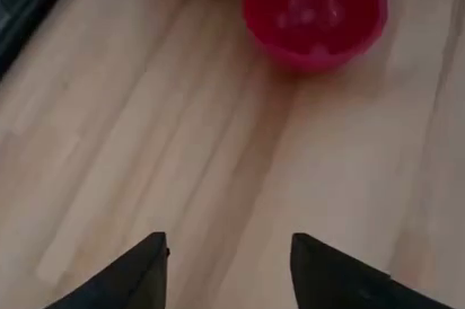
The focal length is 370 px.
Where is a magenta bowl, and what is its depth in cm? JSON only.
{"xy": [314, 23], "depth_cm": 33.0}
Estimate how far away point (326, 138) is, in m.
0.310
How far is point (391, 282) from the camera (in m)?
0.076
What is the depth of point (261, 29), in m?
0.318
